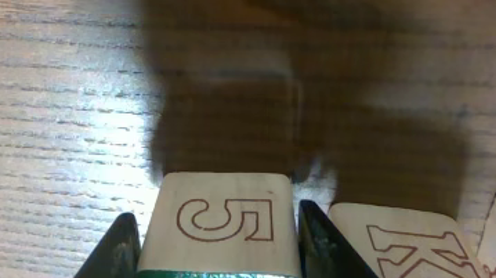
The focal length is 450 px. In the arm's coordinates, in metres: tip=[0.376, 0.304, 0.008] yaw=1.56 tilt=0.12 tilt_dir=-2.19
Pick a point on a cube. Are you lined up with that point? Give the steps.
Cube: pixel (217, 270)
Spot straight below the gripper: (204, 248)
Gap right in the image ~ 0.003 m
Gap up in the image ~ 0.008 m (as if seen from straight overhead; perspective puts the point's pixel below the landing spot)
Image right, in the arm's axes = (cos(yaw), sin(yaw)) = (cos(1.56), sin(1.56)) = (0.011, 1.000)
Image up, in the arm's axes = (-sin(yaw), cos(yaw)) = (-1.000, 0.011)
Move = gap right * image right + gap up * image up = 0.003 * (0.011, 1.000) + 0.008 * (-1.000, 0.011) = (-0.008, 0.003) m
Target = tip + move = (0.376, 0.304) + (-0.008, 0.003) = (0.368, 0.307) m
Distance to move = sqrt((-0.008)**2 + 0.003**2) = 0.009 m
Lined up (within 0.02 m)? 0.009 < 0.02, so yes
